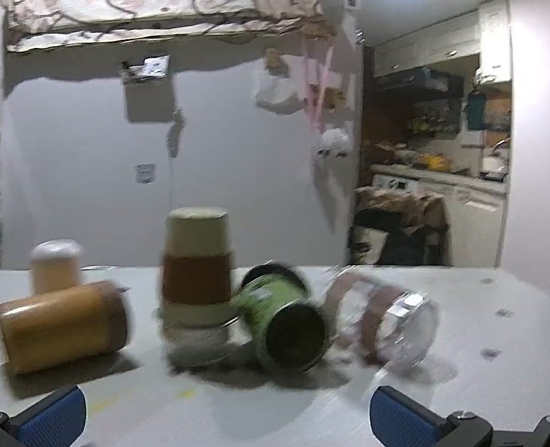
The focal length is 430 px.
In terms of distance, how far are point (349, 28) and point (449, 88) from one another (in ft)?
6.442

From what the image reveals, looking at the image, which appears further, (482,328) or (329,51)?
(329,51)

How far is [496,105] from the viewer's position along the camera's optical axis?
2.498m

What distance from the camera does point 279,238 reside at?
1.362m

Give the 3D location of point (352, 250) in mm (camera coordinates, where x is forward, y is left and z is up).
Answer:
(1494, -270, -92)

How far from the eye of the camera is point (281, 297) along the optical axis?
393 millimetres

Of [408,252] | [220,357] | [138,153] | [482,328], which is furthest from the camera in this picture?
[408,252]

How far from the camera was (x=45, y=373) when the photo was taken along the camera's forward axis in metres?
0.337

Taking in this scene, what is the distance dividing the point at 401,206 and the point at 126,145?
96.1cm

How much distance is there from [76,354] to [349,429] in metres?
0.249

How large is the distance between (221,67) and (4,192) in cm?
75.7

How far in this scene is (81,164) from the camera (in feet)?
3.895

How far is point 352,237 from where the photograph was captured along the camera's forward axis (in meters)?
1.493

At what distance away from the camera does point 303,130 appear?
4.343 feet

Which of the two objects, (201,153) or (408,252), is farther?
(408,252)

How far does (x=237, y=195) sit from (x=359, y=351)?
0.919 metres

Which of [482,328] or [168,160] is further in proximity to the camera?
[168,160]

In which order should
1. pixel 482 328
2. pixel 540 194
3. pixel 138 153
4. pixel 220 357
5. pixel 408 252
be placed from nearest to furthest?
1. pixel 220 357
2. pixel 482 328
3. pixel 138 153
4. pixel 408 252
5. pixel 540 194

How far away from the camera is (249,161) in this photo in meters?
1.304

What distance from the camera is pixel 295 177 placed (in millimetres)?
1343

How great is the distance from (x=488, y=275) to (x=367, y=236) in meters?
0.703

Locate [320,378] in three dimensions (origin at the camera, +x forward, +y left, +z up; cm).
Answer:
(38.4, -4.4, -14.3)

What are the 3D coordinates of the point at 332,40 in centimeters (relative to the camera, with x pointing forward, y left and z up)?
(129.0, -19.2, 58.8)
